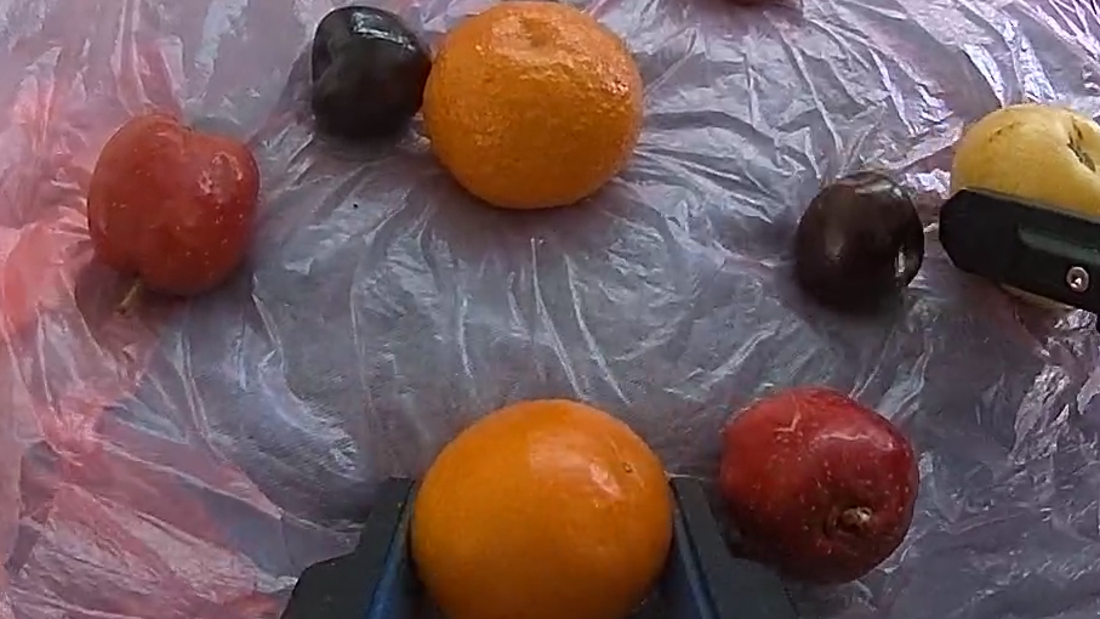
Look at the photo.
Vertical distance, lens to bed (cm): 12
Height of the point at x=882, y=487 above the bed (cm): 2
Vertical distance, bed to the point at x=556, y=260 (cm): 0
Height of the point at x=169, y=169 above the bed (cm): 2
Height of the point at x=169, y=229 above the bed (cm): 2
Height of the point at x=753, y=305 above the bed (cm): 0
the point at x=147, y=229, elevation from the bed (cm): 2
